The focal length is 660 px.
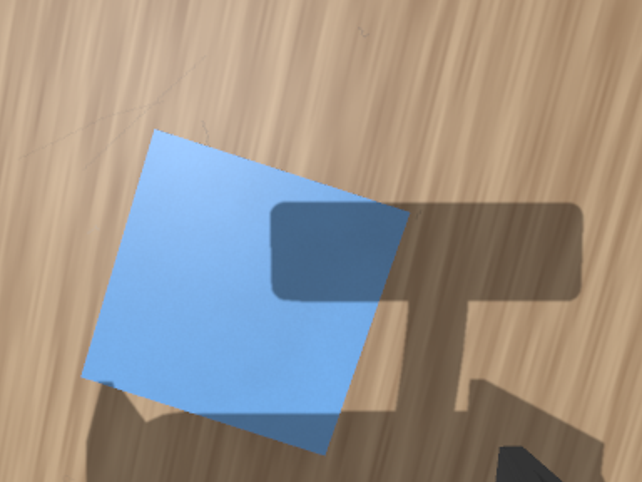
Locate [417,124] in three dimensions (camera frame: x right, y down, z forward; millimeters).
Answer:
(24, -29, 168)

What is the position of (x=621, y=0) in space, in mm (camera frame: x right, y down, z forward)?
(73, -58, 167)

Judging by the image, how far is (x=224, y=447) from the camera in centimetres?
17.5

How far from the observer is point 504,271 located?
17.3 cm

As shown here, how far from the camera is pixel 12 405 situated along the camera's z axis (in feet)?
0.560

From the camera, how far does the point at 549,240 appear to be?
0.566 feet

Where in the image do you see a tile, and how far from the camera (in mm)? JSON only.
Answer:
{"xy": [243, 292], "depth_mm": 167}

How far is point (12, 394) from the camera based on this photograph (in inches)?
6.71

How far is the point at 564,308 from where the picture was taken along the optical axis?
6.88 inches

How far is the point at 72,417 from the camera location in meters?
0.172

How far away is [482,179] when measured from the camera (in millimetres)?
170
